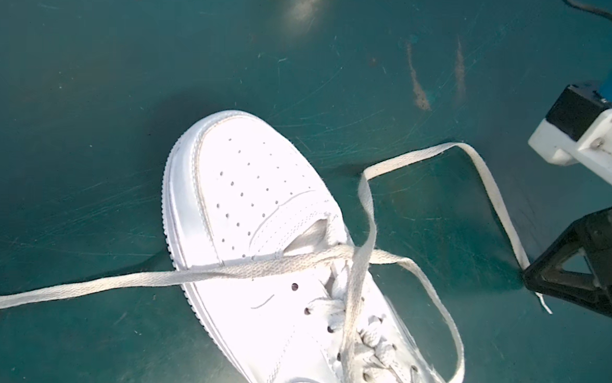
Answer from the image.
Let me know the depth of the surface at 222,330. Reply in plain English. The camera sees the surface at 222,330 at a depth of 186 mm.
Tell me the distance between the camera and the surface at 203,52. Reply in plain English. In this image, the depth of the surface at 203,52 is roughly 237 mm.
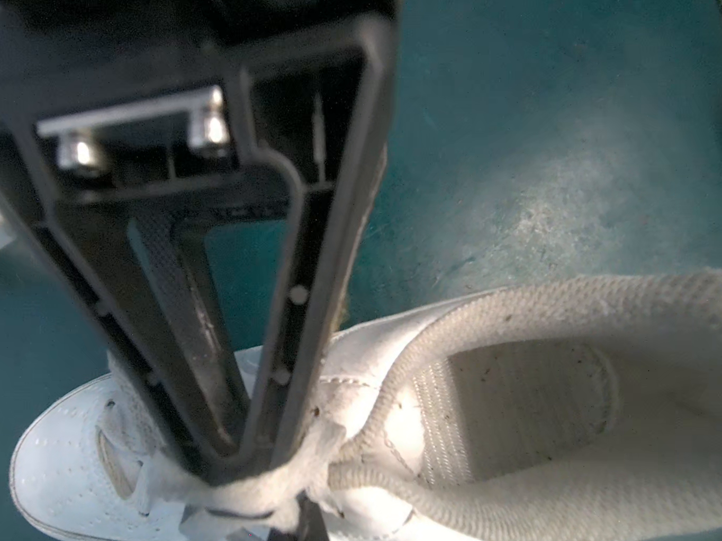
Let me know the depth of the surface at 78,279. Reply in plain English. The camera sees the surface at 78,279 at a depth of 53 mm.
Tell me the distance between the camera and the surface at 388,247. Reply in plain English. In this image, the depth of the surface at 388,247 is roughly 205 mm.
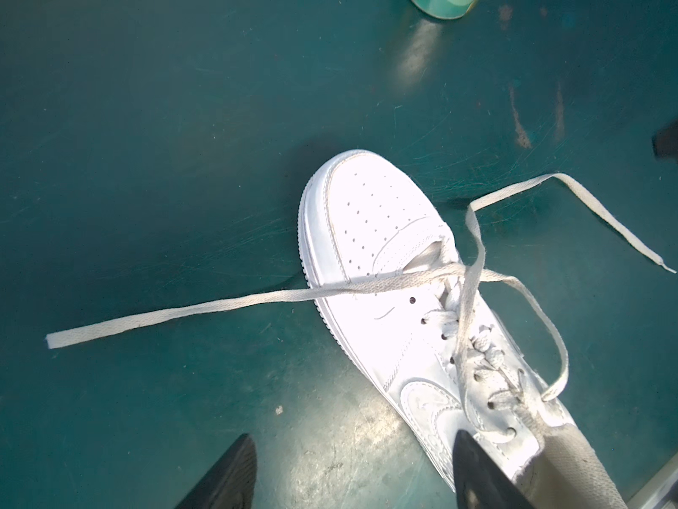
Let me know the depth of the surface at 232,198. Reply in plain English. The camera sees the surface at 232,198 at a depth of 215 mm.
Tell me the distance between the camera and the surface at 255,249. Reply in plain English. In this image, the depth of the surface at 255,249 is roughly 214 mm.
